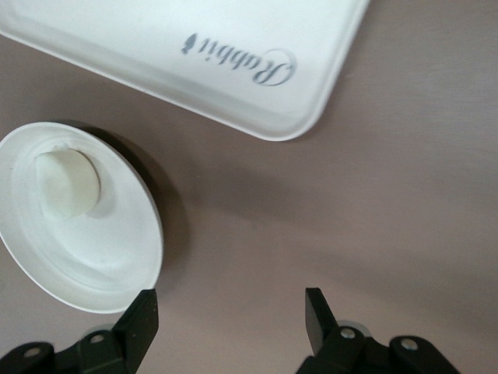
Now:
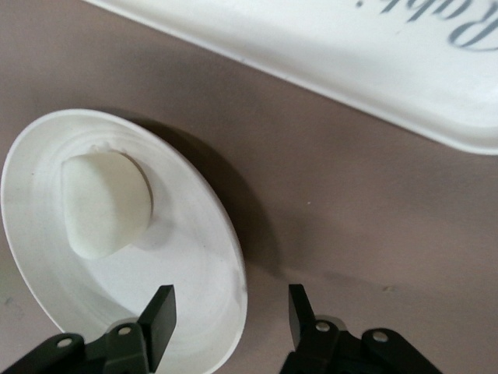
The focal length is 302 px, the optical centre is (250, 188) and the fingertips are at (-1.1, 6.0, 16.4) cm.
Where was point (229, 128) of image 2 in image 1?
[145, 132]
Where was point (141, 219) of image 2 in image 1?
[92, 194]
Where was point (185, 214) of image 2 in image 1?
[123, 190]
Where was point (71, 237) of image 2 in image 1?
[42, 206]
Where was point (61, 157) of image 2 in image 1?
[33, 154]
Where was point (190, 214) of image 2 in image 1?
[126, 190]
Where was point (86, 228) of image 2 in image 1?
[53, 200]
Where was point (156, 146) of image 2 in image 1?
[100, 145]
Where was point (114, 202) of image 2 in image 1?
[72, 183]
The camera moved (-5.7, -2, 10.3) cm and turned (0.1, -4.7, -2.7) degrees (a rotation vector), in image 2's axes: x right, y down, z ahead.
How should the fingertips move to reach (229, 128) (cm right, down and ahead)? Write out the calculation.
Match in image 1: (145, 132)
Lens distortion: small
Corrected for the turn = (145, 132) rotated by (-0.1, 4.7, 2.7) degrees = (175, 130)
Parallax in x = 175 - 229 = -54 px
Pixels from centre = 175 - 250 = -75 px
Depth = (focal length · move right - pixels from centre · move ahead) / parallax = (302 · (-5.7) - (-75) · 10.3) / (-54) = (-1721.4 - (-772.5)) / (-54) = -948.9 / (-54) = 17.6 cm
Right of the camera = (x - centre x) · depth / focal length = (229 - 250) · 17.6 / 302 = -1.2 cm
Down from the camera = (y - centre y) · depth / focal length = (128 - 188) · 17.6 / 302 = -3.5 cm
Offset = (right, down, depth) - fingertips = (-1.2, -3.5, 17.6) - (-1.1, 6.0, 16.4) = (-0.1, -9.5, 1.2) cm
Would closing now pinch that exact spot? no
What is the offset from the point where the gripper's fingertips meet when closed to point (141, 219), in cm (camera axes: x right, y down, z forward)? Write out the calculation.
Match in image 1: (92, 194)
Lens distortion: small
Corrected for the turn = (92, 194) rotated by (-0.1, 4.7, 2.7) degrees = (122, 188)
Parallax in y = 188 - 219 = -31 px
Pixels from centre = 188 - 188 = 0 px
Depth = (focal length · move down - pixels from centre · move ahead) / parallax = (302 · (-2) - 0 · 10.3) / (-31) = (-604 - 0) / (-31) = -604 / (-31) = 19.5 cm
Right of the camera = (x - centre x) · depth / focal length = (141 - 250) · 19.5 / 302 = -7.0 cm
Down from the camera = (y - centre y) · depth / focal length = (219 - 188) · 19.5 / 302 = 2.0 cm
Offset = (right, down, depth) - fingertips = (-7.0, 2.0, 19.5) - (-1.1, 6.0, 16.4) = (-5.9, -4.0, 3.1) cm
Would closing now pinch that exact spot? no
